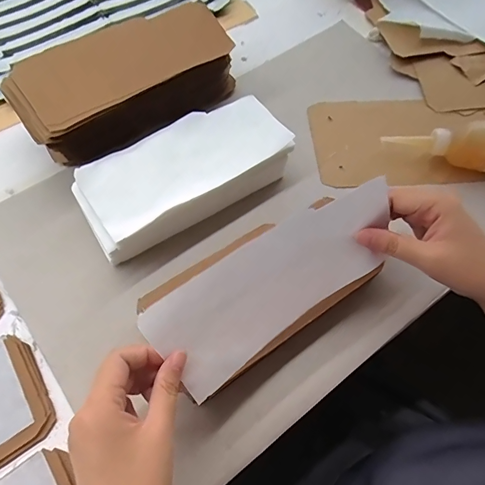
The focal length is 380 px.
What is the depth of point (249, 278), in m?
0.295
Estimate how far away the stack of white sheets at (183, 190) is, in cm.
40.7
